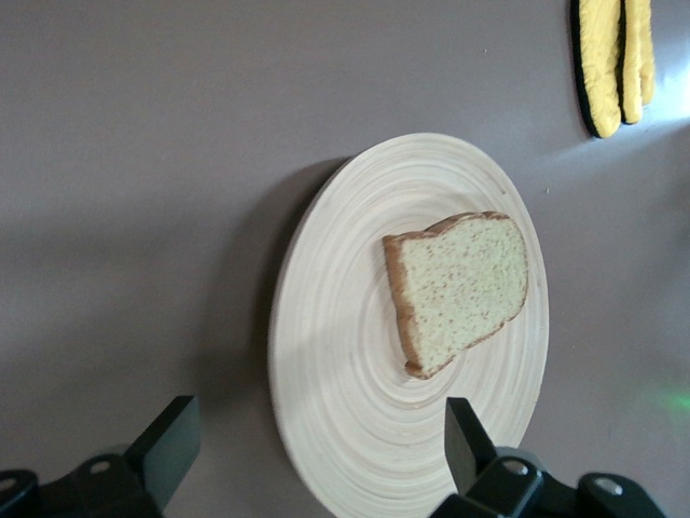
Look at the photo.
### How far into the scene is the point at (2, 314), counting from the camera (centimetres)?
Around 19.5 centimetres

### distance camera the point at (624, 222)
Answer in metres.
Around 0.652 metres

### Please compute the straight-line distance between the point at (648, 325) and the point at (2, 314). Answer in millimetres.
Around 853 millimetres

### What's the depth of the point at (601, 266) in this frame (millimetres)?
Around 597 millimetres

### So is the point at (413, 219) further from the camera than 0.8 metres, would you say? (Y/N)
N

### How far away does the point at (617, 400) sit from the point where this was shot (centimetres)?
Around 62.4 centimetres

